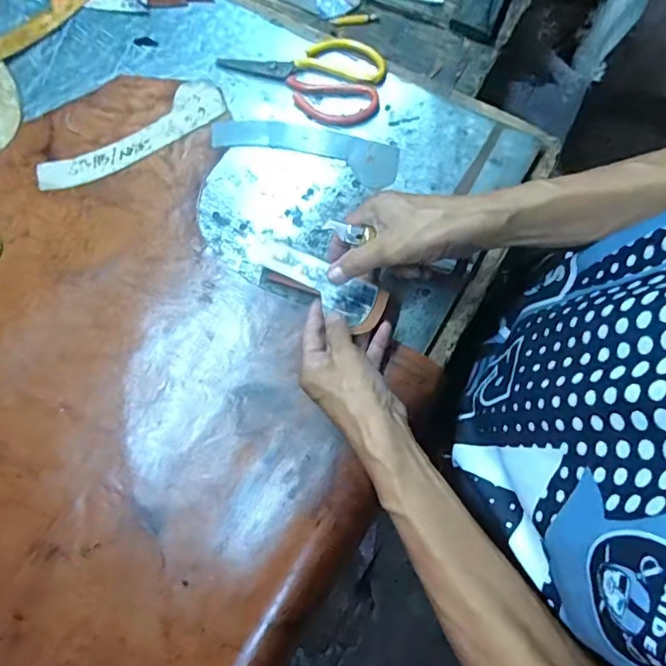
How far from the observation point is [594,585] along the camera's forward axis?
0.255 meters

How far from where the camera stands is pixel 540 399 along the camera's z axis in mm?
342

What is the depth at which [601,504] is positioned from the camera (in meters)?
0.272

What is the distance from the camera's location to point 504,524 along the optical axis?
37.3cm

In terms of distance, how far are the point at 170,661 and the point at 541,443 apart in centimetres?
33.8

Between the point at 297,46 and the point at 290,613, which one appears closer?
the point at 290,613

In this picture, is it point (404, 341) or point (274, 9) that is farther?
point (274, 9)

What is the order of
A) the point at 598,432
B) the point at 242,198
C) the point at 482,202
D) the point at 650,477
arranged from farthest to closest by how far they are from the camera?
the point at 242,198 > the point at 482,202 > the point at 598,432 > the point at 650,477

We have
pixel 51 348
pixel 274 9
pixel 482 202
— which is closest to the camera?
pixel 482 202

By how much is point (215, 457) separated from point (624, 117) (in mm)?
1753

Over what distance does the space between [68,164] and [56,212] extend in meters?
0.054

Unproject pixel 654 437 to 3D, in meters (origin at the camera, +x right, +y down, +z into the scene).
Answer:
(0.160, 0.052, 0.254)

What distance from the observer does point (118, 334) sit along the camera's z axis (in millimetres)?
487

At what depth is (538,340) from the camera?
0.379 m

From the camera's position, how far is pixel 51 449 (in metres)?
0.463

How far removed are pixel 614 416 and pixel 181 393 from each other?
355 millimetres

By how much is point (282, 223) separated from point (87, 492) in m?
0.311

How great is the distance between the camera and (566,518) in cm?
29.7

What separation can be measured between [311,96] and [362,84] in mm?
56

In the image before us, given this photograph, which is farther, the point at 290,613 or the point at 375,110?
the point at 375,110

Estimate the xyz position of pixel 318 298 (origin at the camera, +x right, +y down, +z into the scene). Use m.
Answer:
(-0.013, -0.032, 0.472)

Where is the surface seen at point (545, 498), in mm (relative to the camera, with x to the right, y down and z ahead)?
(133, 103, 320)

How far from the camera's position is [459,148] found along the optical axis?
1.749 feet
